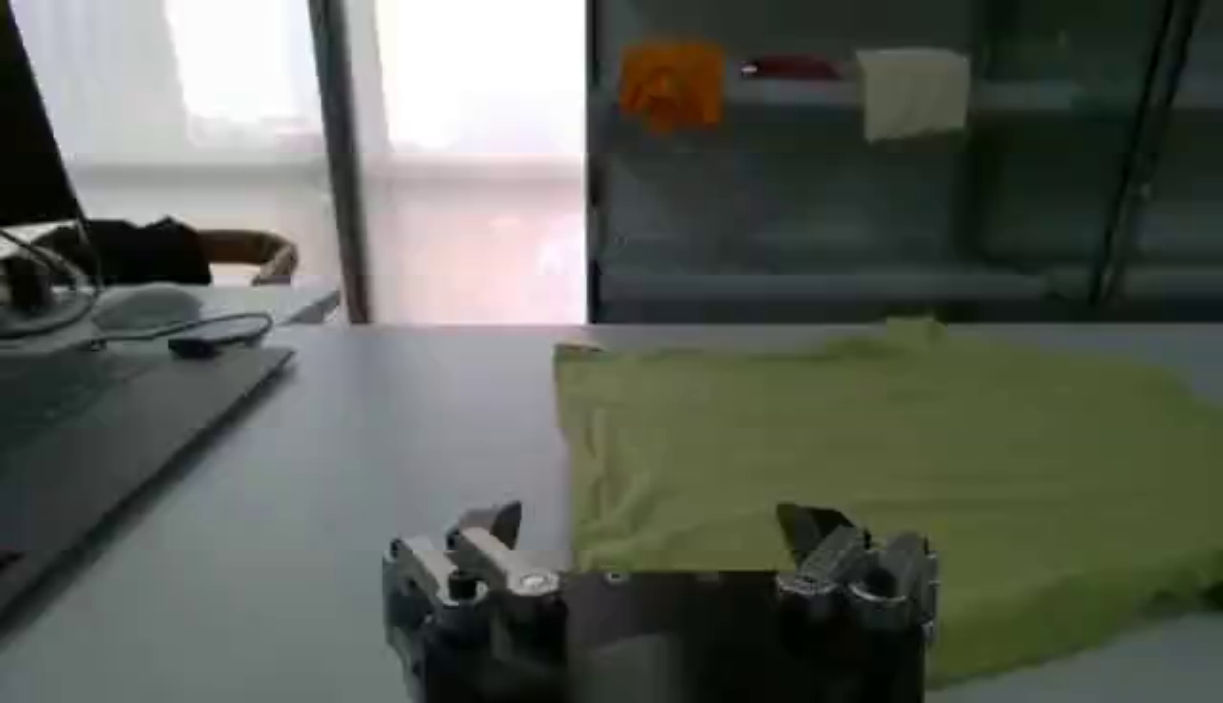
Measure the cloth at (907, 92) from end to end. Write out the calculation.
Physical size ≈ 19.7 cm
Edge pixels: (864, 95), (969, 89)
Size in the image = √((969 − 864)² + (95 − 89)²) = 105 px
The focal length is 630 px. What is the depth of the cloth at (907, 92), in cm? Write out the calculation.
Distance from the camera = focal length × physical size / size in the image = 630 × 19.7 / 105 = 118.2 cm
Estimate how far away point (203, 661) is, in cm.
24.3
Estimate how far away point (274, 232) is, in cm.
180.7
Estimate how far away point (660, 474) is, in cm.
38.4
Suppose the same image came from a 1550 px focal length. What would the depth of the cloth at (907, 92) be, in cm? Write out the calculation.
Distance from the camera = focal length × physical size / size in the image = 1550 × 19.7 / 105 = 290.8 cm
